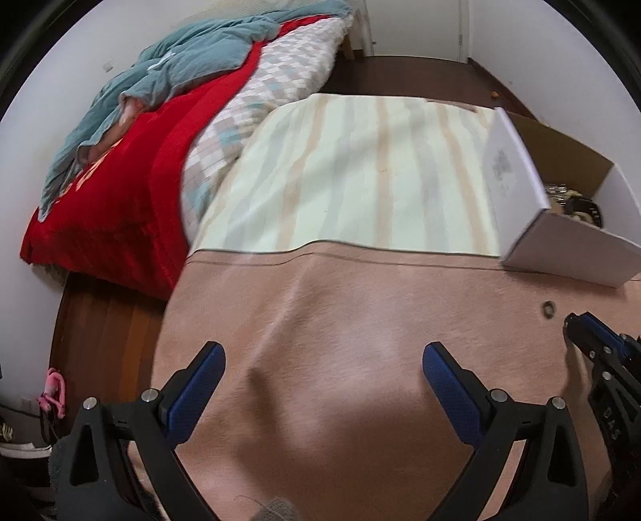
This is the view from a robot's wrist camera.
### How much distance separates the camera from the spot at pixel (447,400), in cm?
~8.1 cm

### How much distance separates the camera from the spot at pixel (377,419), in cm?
~12.7 cm

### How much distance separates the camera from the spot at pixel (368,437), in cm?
~12.3 cm

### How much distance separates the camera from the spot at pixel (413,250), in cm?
~17.0 cm

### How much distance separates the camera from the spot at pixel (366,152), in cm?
~21.9 cm

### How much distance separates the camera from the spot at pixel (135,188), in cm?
~23.2 cm

